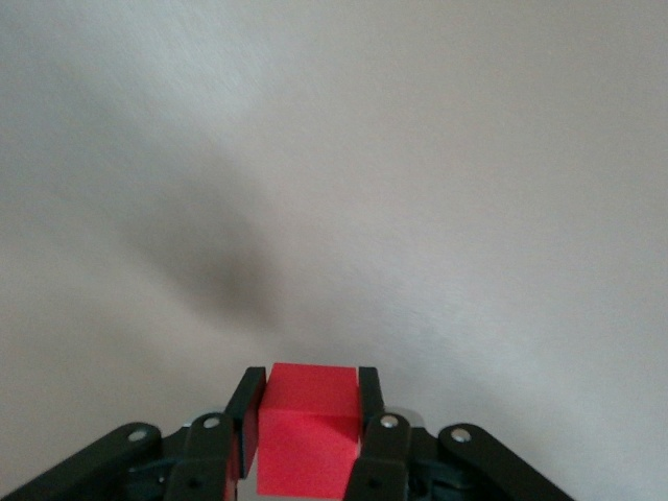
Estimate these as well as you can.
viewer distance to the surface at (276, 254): 22.2 centimetres
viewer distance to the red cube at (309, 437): 13.7 centimetres
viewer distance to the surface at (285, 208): 21.8 centimetres
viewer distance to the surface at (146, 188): 21.2 centimetres
